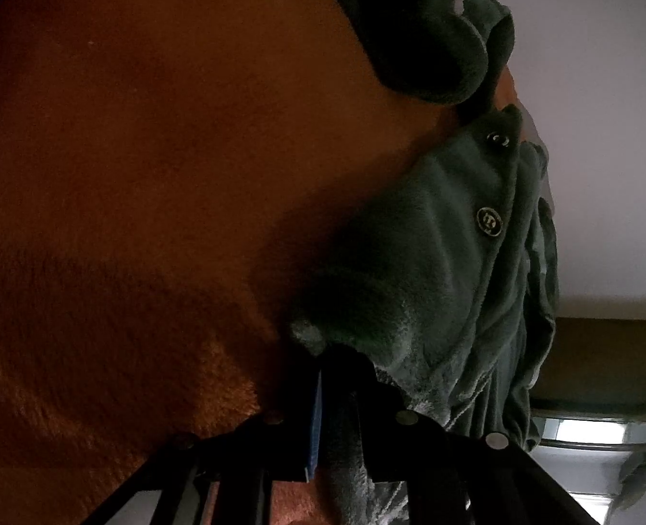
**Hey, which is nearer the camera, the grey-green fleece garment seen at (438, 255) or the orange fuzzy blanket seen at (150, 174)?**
orange fuzzy blanket

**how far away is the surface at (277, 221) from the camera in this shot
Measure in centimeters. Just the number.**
10.2

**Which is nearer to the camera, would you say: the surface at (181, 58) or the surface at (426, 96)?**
surface at (181, 58)

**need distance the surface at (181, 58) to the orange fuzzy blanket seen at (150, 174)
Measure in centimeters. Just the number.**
4.3

